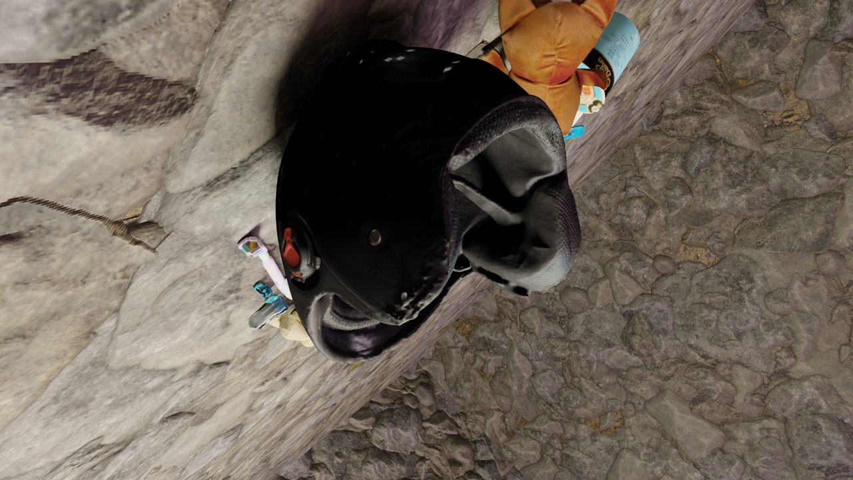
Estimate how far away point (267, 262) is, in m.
0.68
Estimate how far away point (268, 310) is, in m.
0.79
